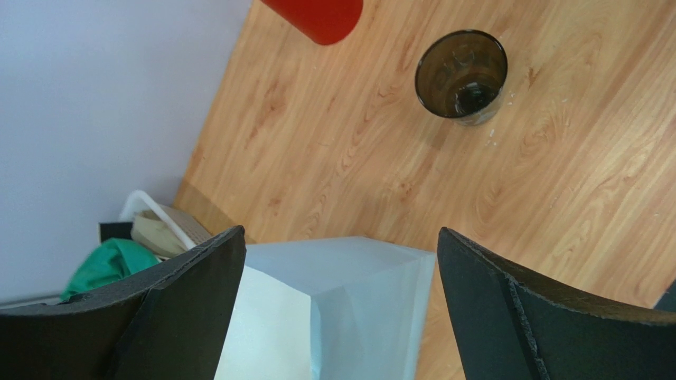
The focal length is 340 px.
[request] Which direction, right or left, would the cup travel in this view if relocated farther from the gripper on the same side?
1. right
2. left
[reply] 1
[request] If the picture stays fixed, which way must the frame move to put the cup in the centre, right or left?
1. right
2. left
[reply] 1
